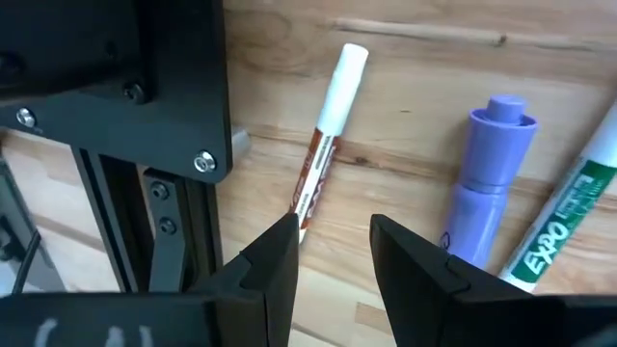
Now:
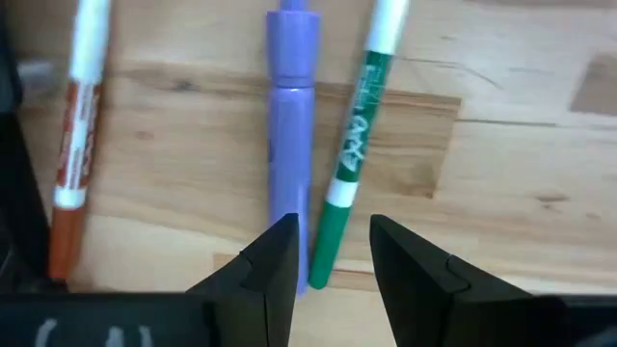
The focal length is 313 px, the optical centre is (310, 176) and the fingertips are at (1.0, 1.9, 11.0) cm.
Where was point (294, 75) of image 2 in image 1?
[490, 183]
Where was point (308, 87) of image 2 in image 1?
[502, 193]
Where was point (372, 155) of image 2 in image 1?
[559, 252]
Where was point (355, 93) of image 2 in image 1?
[557, 198]
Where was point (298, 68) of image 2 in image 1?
[497, 178]
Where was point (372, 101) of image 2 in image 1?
[580, 212]
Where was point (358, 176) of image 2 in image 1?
[538, 278]
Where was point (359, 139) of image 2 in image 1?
[552, 246]
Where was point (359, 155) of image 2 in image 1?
[547, 260]
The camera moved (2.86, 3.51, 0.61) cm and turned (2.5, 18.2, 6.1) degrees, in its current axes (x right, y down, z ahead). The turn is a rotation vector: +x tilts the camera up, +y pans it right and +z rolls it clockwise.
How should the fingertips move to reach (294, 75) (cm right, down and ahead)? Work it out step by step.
Match in image 1: (490, 183)
Lens distortion: small
Corrected for the turn = (490, 183) rotated by (-2.5, -18.2, -6.1) degrees = (375, 183)
Parallax in y = 183 − 75 = 108 px
Pixels from centre = 183 − 176 = 7 px
Depth = (focal length × move down − pixels from centre × move ahead) / parallax = (313 × 3.51 − 7 × 0.61) / 108 = (1098.63 − 4.27) / 108 = 1094.36 / 108 = 10.1 cm
Right of the camera = (x − centre x) × depth / focal length = (294 − 310) × 10.1 / 313 = -0.5 cm
Down from the camera = (y − centre y) × depth / focal length = (75 − 176) × 10.1 / 313 = -3.3 cm
From the fingertips = (right, down, depth) − fingertips = (-0.5, -3.3, 10.1) − (1.0, 1.9, 11.0) = (-1.5, -5.2, -0.9) cm
Would closing now pinch that exact spot? no
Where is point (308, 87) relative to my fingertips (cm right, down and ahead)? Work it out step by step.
Match in image 1: (502, 193)
Lens distortion: small
Corrected for the turn = (502, 193) rotated by (-2.5, -18.2, -6.1) degrees = (386, 191)
Parallax in y = 191 − 87 = 104 px
Pixels from centre = 191 − 176 = 15 px
Depth = (focal length × move down − pixels from centre × move ahead) / parallax = (313 × 3.51 − 15 × 0.61) / 104 = (1098.63 − 9.15) / 104 = 1089.48 / 104 = 10.5 cm
Right of the camera = (x − centre x) × depth / focal length = (308 − 310) × 10.5 / 313 = -0.1 cm
Down from the camera = (y − centre y) × depth / focal length = (87 − 176) × 10.5 / 313 = -3.0 cm
From the fingertips = (right, down, depth) − fingertips = (-0.1, -3.0, 10.5) − (1.0, 1.9, 11.0) = (-1.1, -4.9, -0.5) cm
Would closing now pinch that exact spot? no
